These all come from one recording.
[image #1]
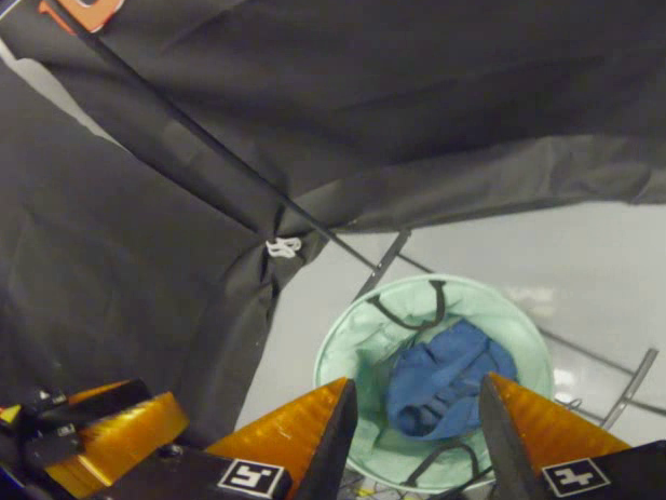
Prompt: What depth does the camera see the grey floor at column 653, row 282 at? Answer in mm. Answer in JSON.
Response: {"result_mm": 486}

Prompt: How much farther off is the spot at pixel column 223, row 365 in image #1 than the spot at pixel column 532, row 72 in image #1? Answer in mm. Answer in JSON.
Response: {"result_mm": 696}

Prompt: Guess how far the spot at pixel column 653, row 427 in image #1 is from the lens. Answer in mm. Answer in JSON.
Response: {"result_mm": 362}

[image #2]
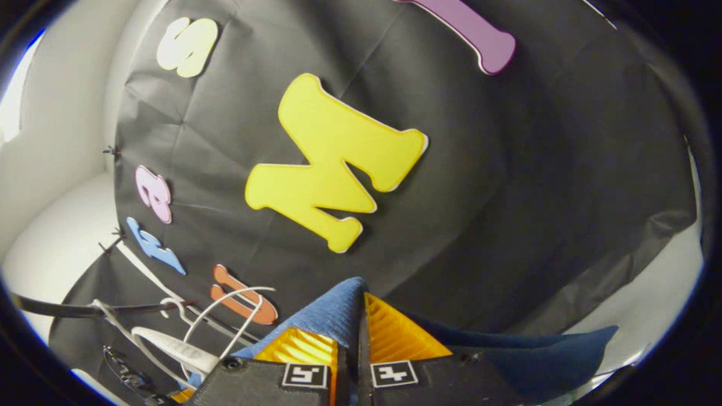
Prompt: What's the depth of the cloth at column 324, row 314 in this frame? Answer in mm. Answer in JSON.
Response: {"result_mm": 107}

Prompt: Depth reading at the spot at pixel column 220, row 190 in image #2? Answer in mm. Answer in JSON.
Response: {"result_mm": 547}

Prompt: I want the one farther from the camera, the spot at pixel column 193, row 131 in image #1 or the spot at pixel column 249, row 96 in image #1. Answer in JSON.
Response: {"result": "spot at pixel column 249, row 96 in image #1"}

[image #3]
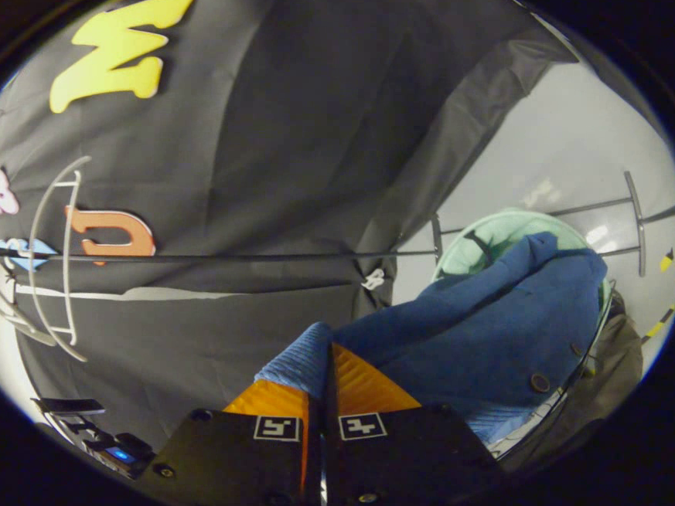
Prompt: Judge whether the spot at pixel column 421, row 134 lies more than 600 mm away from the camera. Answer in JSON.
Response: {"result": true}

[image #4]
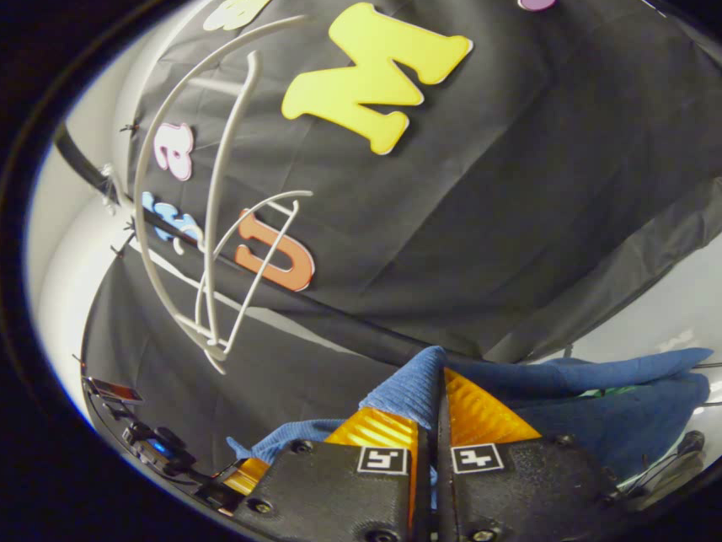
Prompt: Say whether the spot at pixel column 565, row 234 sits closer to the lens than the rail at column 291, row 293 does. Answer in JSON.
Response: {"result": true}

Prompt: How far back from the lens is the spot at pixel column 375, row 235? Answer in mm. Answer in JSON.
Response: {"result_mm": 696}

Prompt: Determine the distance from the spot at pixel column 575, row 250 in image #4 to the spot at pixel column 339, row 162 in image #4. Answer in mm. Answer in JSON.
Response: {"result_mm": 720}

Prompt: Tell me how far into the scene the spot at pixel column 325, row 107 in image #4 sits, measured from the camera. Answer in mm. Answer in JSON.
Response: {"result_mm": 465}

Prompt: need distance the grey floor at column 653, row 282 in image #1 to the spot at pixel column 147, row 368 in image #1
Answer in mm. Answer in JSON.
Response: {"result_mm": 1418}

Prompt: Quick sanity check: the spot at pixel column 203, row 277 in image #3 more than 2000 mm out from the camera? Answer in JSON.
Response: {"result": false}

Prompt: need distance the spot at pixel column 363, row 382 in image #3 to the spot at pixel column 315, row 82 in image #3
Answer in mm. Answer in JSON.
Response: {"result_mm": 601}

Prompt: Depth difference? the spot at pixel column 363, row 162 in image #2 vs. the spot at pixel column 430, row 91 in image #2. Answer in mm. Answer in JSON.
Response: {"result_mm": 69}

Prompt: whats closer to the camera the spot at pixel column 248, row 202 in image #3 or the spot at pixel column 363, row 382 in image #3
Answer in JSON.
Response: {"result": "spot at pixel column 363, row 382 in image #3"}

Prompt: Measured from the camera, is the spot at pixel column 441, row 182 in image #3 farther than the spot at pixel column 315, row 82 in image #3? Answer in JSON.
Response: {"result": true}

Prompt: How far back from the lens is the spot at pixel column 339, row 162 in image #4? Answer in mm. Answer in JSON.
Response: {"result_mm": 562}

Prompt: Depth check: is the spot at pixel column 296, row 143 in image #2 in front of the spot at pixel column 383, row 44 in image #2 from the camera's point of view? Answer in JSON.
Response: {"result": false}

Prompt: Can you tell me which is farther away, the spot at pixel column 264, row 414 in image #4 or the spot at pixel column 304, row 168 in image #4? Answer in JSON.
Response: {"result": "spot at pixel column 264, row 414 in image #4"}

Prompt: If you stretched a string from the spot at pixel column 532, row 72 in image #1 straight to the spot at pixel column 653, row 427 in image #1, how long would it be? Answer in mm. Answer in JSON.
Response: {"result_mm": 837}

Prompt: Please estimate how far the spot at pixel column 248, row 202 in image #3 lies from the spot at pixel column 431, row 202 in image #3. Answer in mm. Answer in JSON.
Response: {"result_mm": 649}

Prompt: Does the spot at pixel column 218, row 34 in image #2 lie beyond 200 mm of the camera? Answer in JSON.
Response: {"result": true}

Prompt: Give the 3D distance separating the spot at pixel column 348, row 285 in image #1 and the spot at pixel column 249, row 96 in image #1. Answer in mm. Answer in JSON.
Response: {"result_mm": 658}

